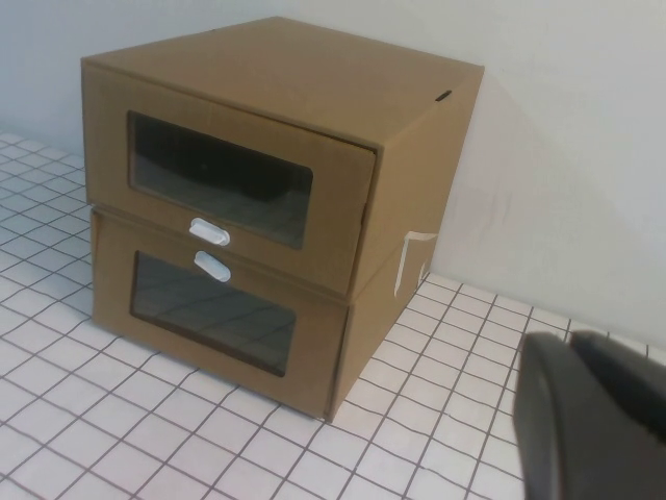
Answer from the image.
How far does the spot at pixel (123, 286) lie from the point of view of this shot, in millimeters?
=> 640 mm
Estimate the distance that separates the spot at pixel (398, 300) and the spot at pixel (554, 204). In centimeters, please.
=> 23.5 cm
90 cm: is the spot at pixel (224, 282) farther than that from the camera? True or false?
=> false
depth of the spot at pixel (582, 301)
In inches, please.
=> 32.1 in
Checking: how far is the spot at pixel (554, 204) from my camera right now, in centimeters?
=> 77.9 cm
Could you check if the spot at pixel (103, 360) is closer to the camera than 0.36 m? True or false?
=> false
